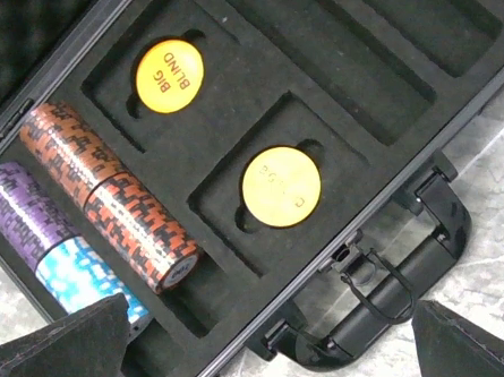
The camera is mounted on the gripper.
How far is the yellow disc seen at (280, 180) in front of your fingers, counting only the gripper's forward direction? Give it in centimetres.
14.1 centimeters.
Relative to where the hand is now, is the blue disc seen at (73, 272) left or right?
Left.
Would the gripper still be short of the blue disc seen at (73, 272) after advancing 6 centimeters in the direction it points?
Yes.
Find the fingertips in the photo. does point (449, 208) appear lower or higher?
Higher.
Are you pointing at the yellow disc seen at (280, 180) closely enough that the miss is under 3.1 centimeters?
No.
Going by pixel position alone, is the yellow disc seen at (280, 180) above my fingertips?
Yes.
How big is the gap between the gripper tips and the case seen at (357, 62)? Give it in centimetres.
20.4 centimeters.
